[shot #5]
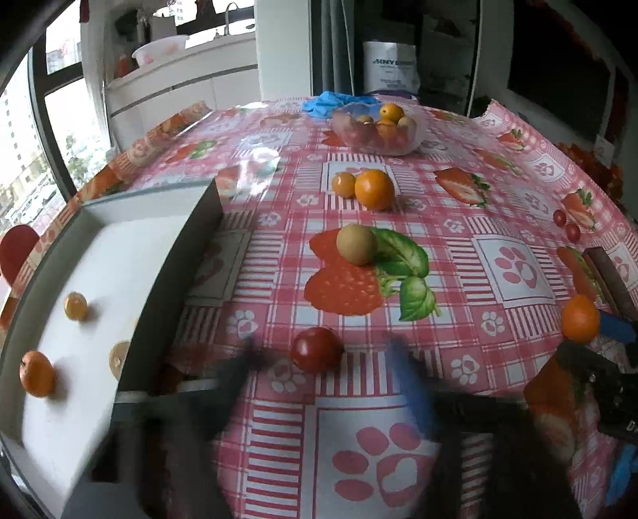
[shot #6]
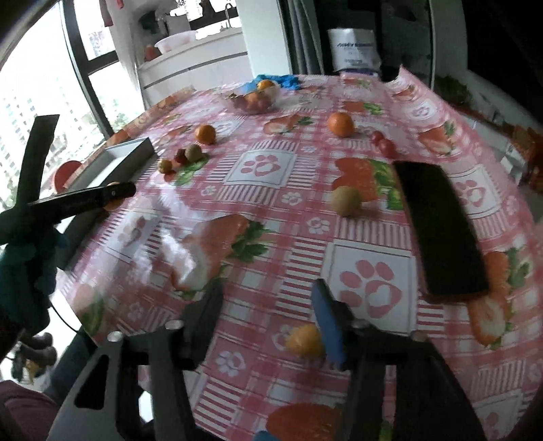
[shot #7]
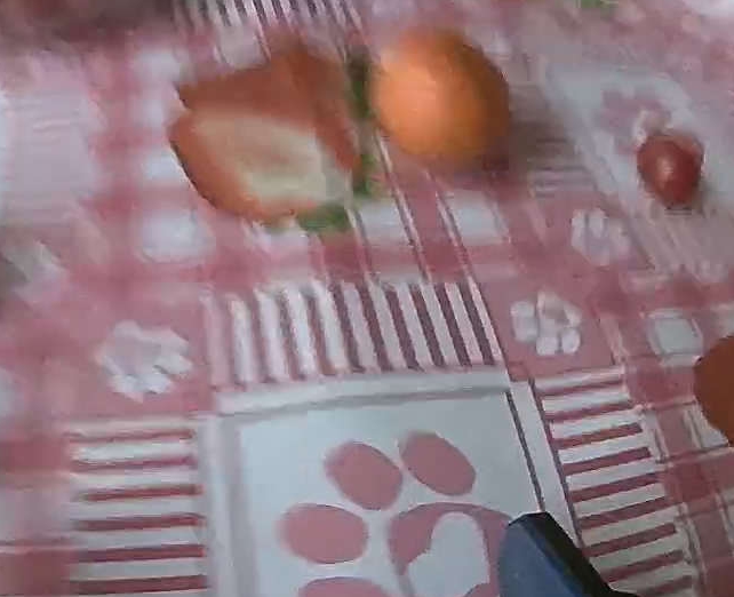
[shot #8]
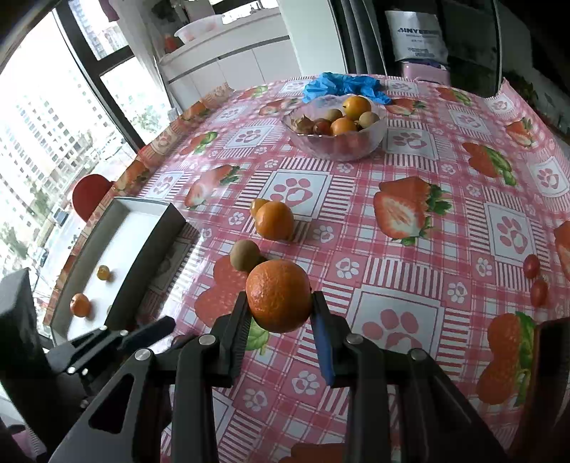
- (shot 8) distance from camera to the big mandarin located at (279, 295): 97 mm
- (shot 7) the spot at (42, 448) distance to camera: 130 mm
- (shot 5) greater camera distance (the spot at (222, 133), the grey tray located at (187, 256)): the spot at (222, 133)
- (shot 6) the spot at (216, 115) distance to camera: 406 mm
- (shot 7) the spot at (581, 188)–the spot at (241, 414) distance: 125 mm
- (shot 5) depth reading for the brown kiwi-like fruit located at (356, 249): 152 mm
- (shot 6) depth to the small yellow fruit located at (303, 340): 104 mm
